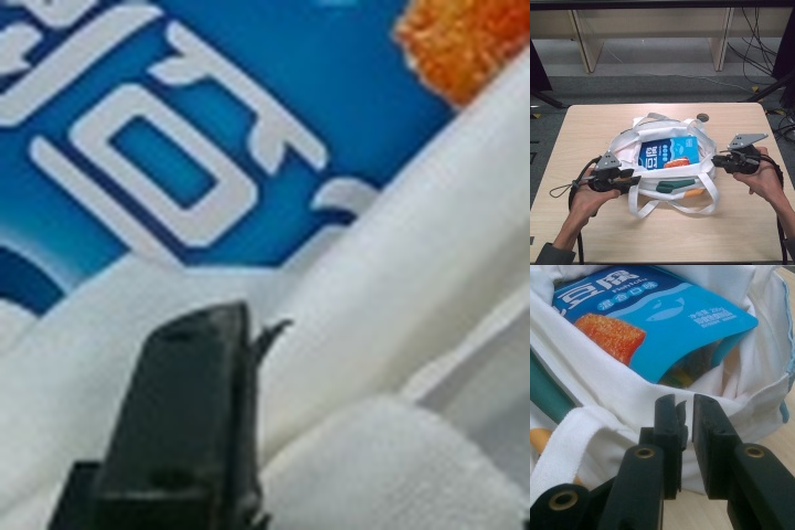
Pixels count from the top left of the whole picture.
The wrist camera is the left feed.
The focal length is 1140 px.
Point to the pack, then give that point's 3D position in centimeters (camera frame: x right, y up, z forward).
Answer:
(248,23), at (-0.2, 4.1, 19.9)

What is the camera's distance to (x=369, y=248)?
14.7 centimetres

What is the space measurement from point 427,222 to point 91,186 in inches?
2.41

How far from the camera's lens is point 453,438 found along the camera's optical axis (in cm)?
10.7

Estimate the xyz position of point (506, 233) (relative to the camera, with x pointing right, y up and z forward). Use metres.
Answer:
(0.034, 0.004, 0.158)

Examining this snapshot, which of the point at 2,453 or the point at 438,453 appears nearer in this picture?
the point at 438,453

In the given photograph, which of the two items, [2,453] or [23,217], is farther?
[23,217]

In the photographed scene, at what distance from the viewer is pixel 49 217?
184mm

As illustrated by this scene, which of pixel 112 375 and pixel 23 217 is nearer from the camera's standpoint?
pixel 112 375

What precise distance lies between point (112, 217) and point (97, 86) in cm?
2.6

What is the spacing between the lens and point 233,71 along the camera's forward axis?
0.638 feet

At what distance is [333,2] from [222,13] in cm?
1.9

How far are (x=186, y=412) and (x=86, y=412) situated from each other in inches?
2.40

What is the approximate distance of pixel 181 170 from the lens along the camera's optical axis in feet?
0.61

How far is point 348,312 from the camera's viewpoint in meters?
0.14

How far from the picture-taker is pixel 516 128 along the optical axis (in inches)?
6.33

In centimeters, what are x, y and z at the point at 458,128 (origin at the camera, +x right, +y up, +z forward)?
(2.7, 1.9, 15.9)

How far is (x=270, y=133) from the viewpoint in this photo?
189mm
